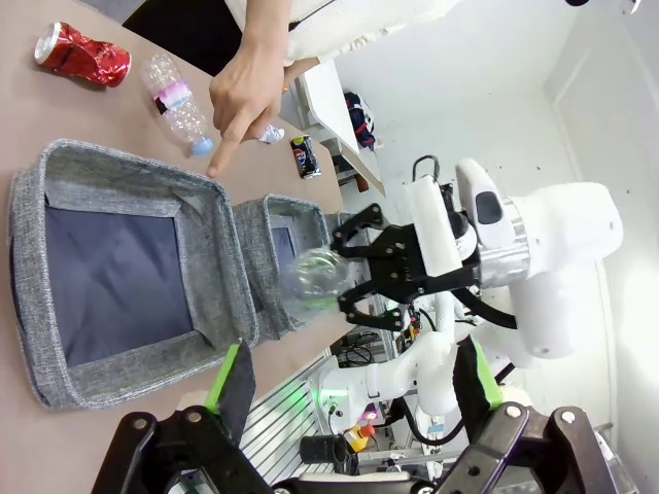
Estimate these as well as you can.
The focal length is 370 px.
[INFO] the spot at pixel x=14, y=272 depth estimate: 22.3 centimetres
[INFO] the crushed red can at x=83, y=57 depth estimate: 31.2 centimetres
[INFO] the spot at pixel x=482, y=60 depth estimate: 263.8 centimetres
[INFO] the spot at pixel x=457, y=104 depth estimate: 345.6 centimetres
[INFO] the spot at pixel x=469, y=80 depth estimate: 298.1 centimetres
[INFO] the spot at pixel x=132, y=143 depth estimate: 43.0 centimetres
